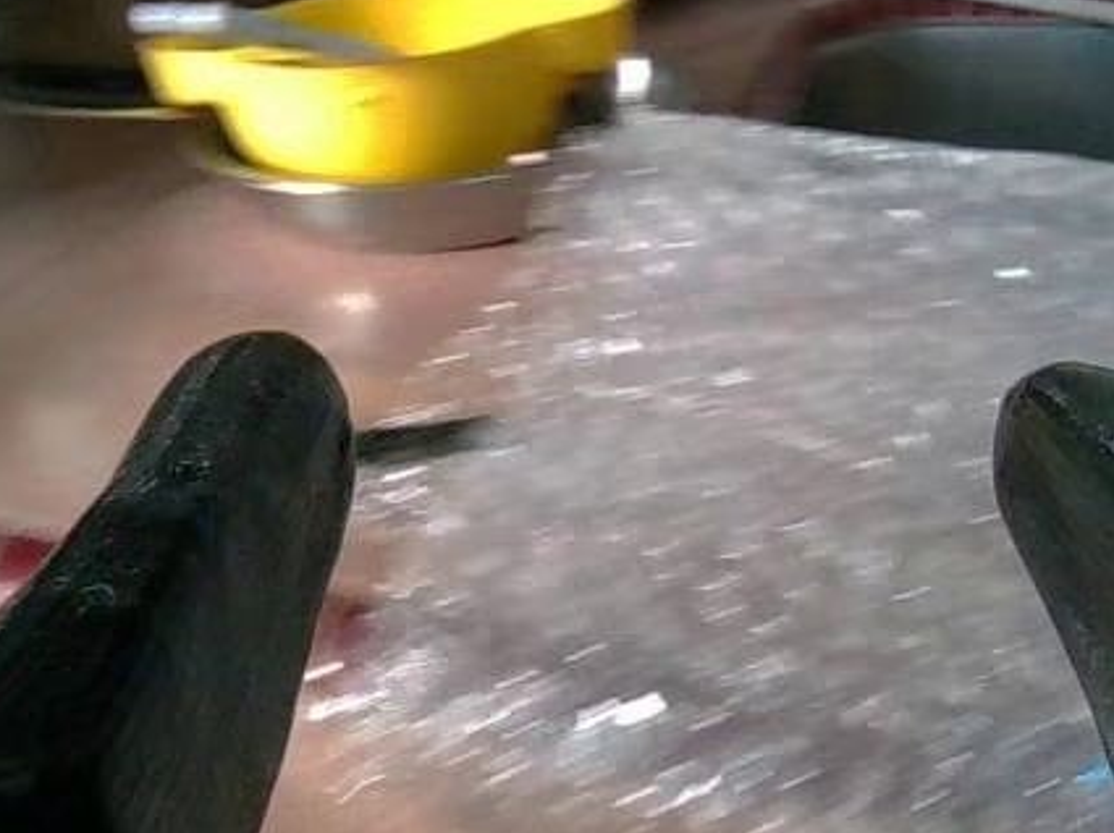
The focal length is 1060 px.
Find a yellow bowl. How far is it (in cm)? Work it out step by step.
Location: (491, 51)
Endpoints: (165, 104), (612, 64)
Span in pixels = √((612 - 165)² + (104 - 64)²) = 449 px
Physical span ≈ 13.9 cm
Depth = focal length × physical span / span in pixels = 1060 × 13.9 / 449 = 32.8 cm
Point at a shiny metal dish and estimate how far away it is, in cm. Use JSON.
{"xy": [462, 213], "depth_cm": 30.0}
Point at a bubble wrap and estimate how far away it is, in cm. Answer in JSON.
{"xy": [706, 716], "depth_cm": 15.3}
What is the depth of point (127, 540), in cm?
6.9
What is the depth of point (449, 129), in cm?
30.5
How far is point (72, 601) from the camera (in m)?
0.064
